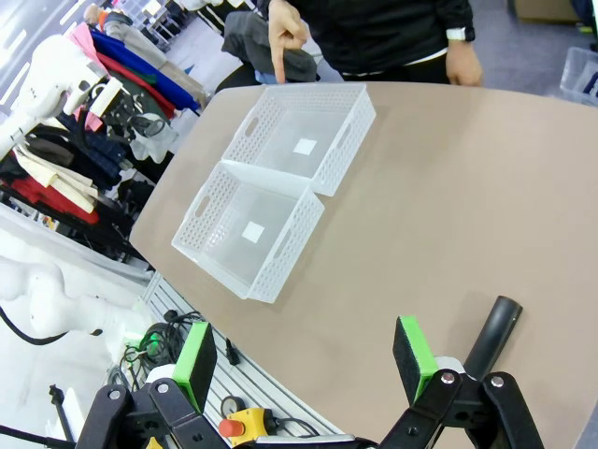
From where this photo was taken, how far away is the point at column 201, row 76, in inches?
159.3 inches.
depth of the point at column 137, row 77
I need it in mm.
The camera is 1674 millimetres from the point at column 137, row 77.
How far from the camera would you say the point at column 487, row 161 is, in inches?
The point at column 487, row 161 sits about 17.8 inches away.
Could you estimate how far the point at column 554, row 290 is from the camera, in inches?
13.0 inches or so.
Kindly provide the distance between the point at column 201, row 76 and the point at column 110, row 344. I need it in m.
Looks like 4.031 metres.
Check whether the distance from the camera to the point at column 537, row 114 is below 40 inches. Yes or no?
yes
